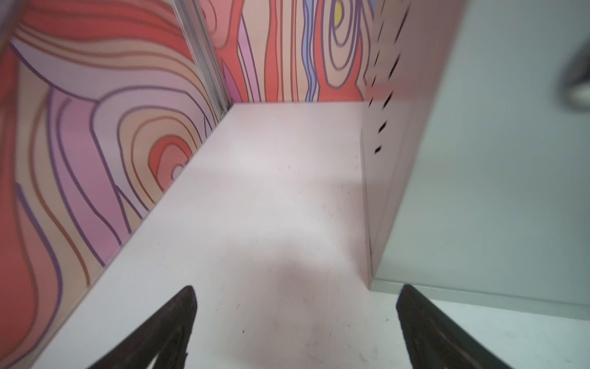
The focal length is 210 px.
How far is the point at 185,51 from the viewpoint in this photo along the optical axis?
0.402 metres

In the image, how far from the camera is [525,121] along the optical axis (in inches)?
2.62

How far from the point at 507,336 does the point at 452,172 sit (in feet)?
0.509

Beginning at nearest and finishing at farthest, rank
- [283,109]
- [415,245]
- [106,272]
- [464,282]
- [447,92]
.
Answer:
[447,92] → [415,245] → [464,282] → [106,272] → [283,109]

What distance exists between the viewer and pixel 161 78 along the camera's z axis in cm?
35.5

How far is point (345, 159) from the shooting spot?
298 mm

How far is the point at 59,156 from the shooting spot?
0.771 feet

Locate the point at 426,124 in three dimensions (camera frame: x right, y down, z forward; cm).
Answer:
(4.6, -1.9, 7.4)

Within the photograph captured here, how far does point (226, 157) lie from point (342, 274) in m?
0.244

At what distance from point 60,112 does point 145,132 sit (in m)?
0.101

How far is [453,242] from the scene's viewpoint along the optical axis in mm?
118

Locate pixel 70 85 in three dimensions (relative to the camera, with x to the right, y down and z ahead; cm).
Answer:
(-26.5, -10.4, 24.1)

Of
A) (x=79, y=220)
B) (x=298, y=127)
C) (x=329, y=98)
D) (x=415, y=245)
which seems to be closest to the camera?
(x=415, y=245)

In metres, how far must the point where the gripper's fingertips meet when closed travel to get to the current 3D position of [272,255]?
0.124

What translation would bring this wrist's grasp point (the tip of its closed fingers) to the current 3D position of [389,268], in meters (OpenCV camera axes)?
(0.068, 0.009, 0.057)

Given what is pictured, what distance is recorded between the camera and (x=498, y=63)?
57 mm

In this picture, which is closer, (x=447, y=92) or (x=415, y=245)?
(x=447, y=92)

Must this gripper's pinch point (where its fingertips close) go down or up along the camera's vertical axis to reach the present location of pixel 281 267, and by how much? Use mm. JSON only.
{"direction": "down", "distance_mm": 29}

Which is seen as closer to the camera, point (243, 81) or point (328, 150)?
point (328, 150)

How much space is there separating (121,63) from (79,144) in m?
0.122

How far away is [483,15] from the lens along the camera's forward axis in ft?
0.169

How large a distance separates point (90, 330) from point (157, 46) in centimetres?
37.3

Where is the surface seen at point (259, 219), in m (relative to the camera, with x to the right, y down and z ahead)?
(-0.044, 0.043, 0.246)

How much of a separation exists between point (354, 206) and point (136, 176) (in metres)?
0.330

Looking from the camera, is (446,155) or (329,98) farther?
(329,98)

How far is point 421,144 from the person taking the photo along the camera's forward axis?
7.9 cm

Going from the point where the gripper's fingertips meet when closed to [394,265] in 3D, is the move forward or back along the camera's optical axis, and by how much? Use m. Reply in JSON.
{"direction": "forward", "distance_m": 0.054}
